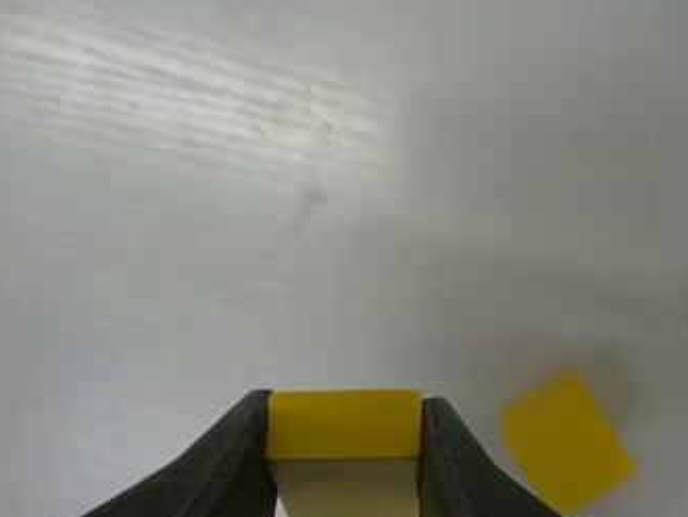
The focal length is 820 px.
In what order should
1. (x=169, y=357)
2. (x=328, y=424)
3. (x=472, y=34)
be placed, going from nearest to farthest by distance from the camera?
1. (x=328, y=424)
2. (x=472, y=34)
3. (x=169, y=357)

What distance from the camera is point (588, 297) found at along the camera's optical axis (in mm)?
221

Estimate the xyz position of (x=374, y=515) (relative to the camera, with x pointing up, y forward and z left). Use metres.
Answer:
(-0.048, 0.151, -0.006)

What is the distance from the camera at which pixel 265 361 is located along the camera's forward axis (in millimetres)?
233

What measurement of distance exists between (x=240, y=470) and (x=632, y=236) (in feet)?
0.48

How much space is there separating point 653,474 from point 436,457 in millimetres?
144

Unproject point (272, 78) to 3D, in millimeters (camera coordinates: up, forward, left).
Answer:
(48, 222, 19)

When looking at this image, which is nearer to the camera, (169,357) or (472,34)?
(472,34)

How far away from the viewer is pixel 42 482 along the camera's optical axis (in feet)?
0.81

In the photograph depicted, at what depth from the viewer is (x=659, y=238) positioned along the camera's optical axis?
0.711 ft

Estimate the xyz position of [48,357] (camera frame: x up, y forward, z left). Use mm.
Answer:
(-29, 240, 86)

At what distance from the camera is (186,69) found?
0.23m

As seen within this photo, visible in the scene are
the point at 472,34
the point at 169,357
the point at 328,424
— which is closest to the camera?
the point at 328,424

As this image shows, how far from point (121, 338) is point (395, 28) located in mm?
115

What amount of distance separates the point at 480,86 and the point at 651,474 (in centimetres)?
11.8

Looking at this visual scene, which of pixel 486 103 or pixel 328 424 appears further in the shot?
pixel 486 103

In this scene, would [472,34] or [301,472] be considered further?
[472,34]

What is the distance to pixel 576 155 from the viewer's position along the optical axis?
0.710 ft

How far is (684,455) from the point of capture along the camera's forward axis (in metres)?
0.22

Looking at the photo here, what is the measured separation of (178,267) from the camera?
0.762ft

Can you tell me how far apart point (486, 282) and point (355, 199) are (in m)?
0.04

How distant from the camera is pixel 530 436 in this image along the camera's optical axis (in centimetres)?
20.4

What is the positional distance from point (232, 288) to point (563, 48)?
110mm
